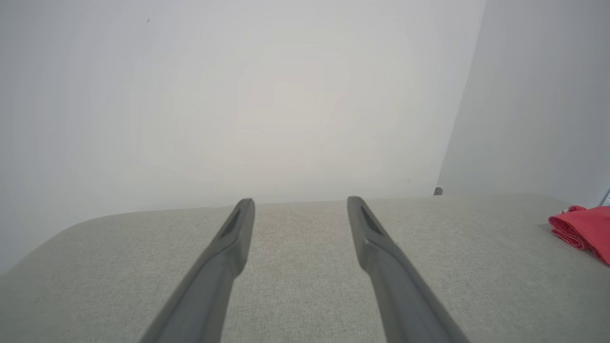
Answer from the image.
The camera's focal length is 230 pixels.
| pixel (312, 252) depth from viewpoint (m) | 0.322 |
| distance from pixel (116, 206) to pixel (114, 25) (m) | 0.445 |
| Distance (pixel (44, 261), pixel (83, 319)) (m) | 0.172 |
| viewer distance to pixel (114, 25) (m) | 0.476 |
